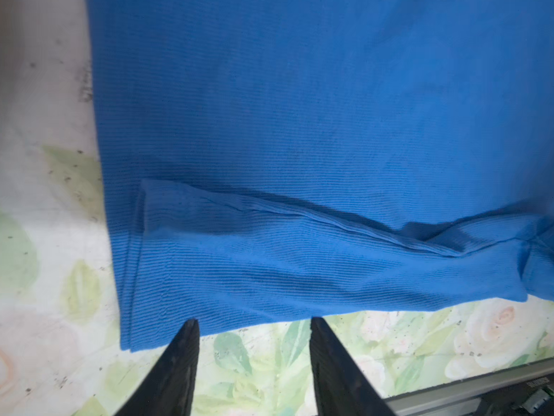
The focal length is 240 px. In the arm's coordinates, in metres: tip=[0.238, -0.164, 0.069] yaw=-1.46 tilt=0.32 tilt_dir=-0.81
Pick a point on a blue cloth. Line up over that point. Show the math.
Blue cloth: pixel (351, 147)
Where the gripper would land: (230, 261)
Error right in the picture ≈ 0.074 m
Error up in the picture ≈ 0.062 m
Picture right, in the arm's axes = (cos(yaw), sin(yaw)) = (cos(-1.46), sin(-1.46)) = (0.111, -0.994)
Picture up, in the arm's axes = (-sin(yaw), cos(yaw)) = (0.994, 0.111)
Move = error right * picture right + error up * picture up = 0.074 * (0.111, -0.994) + 0.062 * (0.994, 0.111) = (0.070, -0.067) m
Target = tip + move = (0.238, -0.164) + (0.070, -0.067) = (0.308, -0.231) m
Distance to move = sqrt(0.070^2 + (-0.067)^2) = 0.097 m
Already lined up (within 0.02 m)? 0.097 >= 0.02, so no
